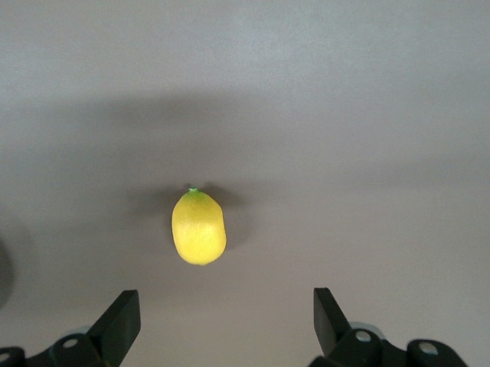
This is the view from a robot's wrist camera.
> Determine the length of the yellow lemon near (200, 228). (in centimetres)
I make the yellow lemon near (200, 228) about 8.9 centimeters.
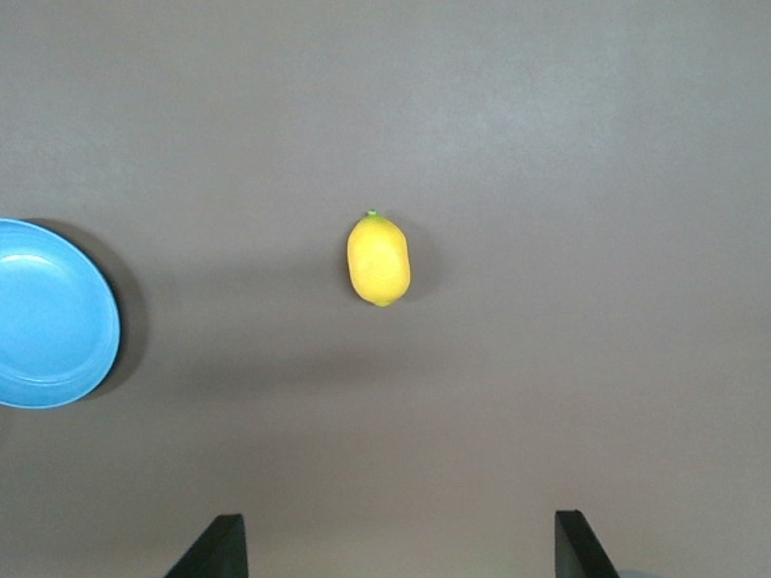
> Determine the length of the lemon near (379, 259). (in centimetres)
I make the lemon near (379, 259) about 9.4 centimeters.
